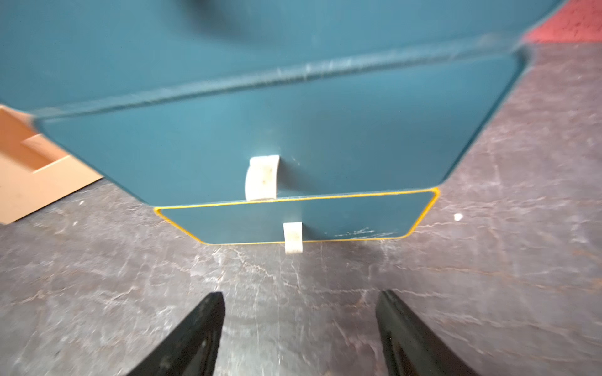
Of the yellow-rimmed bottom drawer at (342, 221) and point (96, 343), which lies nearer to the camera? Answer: Of point (96, 343) and the yellow-rimmed bottom drawer at (342, 221), the one nearer the lens is the yellow-rimmed bottom drawer at (342, 221).
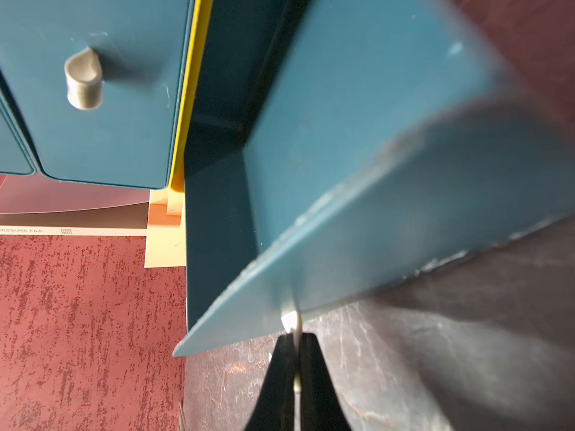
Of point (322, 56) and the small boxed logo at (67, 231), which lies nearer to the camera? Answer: Of the small boxed logo at (67, 231) and point (322, 56), the one nearer the lens is point (322, 56).
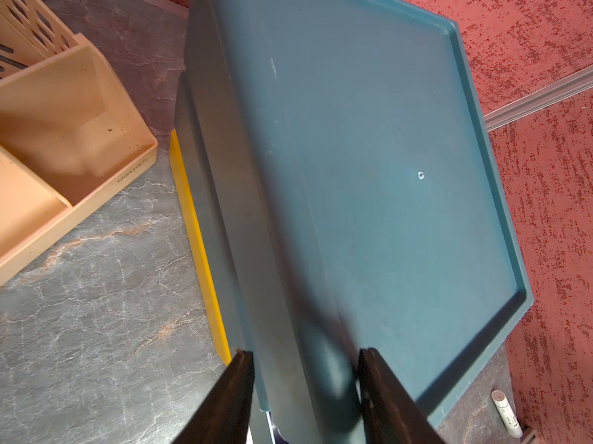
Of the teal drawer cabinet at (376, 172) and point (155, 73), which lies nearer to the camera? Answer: Of point (155, 73) and the teal drawer cabinet at (376, 172), the one nearer the lens is the teal drawer cabinet at (376, 172).
